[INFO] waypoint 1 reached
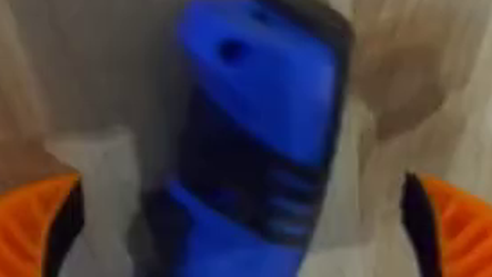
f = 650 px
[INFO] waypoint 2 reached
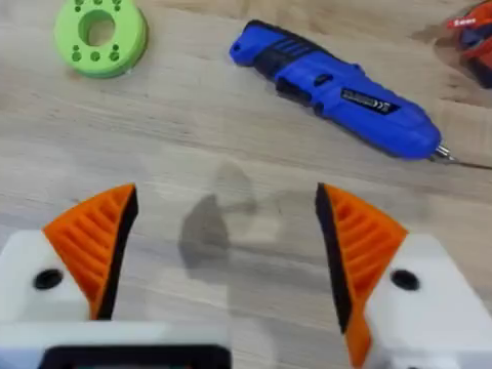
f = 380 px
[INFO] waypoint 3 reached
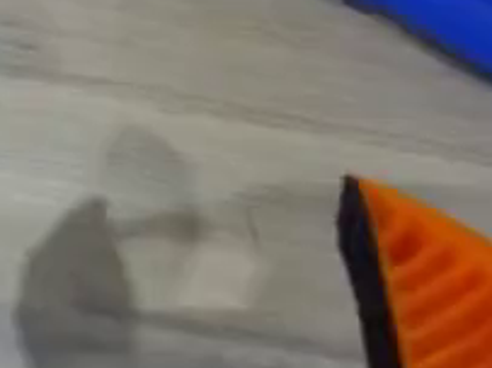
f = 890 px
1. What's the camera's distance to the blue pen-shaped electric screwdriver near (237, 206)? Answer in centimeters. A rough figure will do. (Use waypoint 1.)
17 cm
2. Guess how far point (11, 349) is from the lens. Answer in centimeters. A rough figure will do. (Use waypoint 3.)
36 cm
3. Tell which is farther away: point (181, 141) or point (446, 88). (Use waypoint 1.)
point (446, 88)
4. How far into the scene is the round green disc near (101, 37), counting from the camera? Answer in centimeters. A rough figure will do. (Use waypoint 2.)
37 cm
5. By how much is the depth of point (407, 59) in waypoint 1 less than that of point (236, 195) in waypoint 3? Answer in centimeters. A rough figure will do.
17 cm
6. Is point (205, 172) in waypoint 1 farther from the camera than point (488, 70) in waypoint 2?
no
